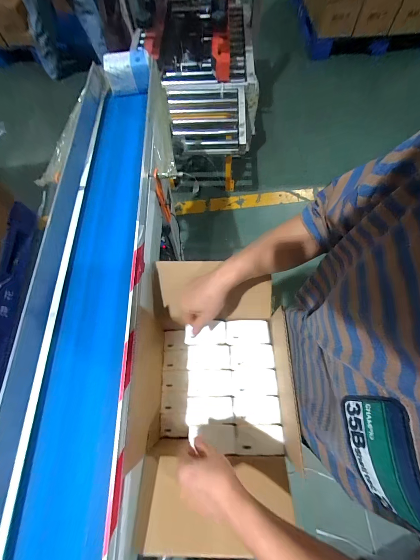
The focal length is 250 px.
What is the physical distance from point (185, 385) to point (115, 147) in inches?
29.89

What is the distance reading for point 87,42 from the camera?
1.71 meters

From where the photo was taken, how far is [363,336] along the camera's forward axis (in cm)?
24.8

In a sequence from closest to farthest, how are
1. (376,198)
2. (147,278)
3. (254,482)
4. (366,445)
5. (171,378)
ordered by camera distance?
(366,445), (376,198), (254,482), (147,278), (171,378)

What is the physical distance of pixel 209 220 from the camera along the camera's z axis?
1.53 meters

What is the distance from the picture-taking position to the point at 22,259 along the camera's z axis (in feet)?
4.65

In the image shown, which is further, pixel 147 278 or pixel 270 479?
pixel 147 278

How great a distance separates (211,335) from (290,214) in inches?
50.00

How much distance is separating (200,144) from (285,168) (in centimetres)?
77.6

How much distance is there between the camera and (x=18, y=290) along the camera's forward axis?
1.35 meters

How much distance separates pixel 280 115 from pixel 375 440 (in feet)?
5.28

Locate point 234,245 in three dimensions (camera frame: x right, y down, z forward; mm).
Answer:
(144, -204, 1476)

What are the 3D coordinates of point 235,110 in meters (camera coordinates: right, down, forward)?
(0.127, -0.838, 1.238)

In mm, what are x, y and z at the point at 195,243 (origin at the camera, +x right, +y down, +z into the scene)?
(-82, -209, 1444)

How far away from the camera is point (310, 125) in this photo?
146.9 centimetres

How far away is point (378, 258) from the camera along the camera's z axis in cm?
24.6

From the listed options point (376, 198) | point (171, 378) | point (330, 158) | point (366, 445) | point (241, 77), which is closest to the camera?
point (366, 445)

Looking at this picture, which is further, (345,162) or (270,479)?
(345,162)

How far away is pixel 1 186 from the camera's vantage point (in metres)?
1.33

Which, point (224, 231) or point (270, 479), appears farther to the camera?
point (224, 231)

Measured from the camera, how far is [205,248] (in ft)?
4.75

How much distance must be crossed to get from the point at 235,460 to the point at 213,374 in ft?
0.50

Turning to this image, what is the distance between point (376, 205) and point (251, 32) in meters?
2.41
